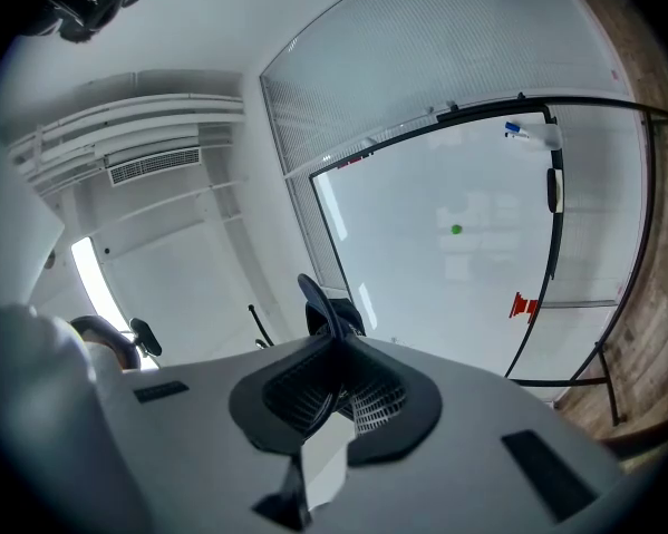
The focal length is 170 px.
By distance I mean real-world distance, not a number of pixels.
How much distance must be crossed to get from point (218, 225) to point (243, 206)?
414 millimetres

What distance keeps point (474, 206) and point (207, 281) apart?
251.9 centimetres

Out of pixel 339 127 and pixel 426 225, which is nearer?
pixel 426 225

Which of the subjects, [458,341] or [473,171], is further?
[458,341]

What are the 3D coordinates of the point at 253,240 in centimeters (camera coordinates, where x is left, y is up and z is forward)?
(111.5, 36.0, 220.6)

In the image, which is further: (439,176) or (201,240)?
(201,240)

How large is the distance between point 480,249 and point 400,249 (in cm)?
27.6

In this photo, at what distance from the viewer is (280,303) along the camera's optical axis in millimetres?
2546

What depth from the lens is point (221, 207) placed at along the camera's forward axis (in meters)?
1.922

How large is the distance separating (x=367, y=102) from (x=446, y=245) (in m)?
0.923

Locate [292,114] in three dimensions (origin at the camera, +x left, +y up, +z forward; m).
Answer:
(0.343, 1.201, 1.023)

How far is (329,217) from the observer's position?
2.479 feet

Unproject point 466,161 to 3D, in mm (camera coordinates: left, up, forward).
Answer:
(-364, 287, 334)

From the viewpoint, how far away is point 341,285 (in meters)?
1.534

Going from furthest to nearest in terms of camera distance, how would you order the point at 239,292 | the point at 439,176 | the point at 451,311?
1. the point at 239,292
2. the point at 451,311
3. the point at 439,176

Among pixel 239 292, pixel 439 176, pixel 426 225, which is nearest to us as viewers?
pixel 439 176

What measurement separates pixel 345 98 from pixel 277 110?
0.721 metres

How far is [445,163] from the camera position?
0.374m

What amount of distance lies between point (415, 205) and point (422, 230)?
87 millimetres

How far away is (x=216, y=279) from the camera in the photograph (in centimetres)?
195.1

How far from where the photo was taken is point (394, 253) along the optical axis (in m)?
0.637

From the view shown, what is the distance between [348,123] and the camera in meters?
0.835

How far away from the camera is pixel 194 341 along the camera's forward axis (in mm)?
1741
